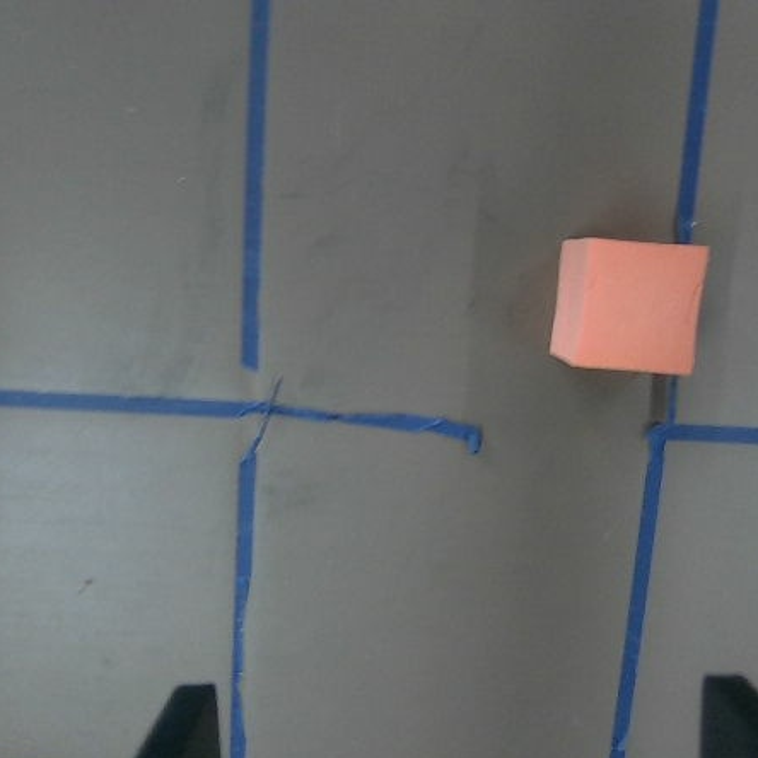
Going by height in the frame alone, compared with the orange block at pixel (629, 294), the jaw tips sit lower.
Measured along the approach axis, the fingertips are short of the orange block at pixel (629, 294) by 23.5 centimetres.
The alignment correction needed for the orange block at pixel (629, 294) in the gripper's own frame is 9.9 centimetres right and 9.1 centimetres up.
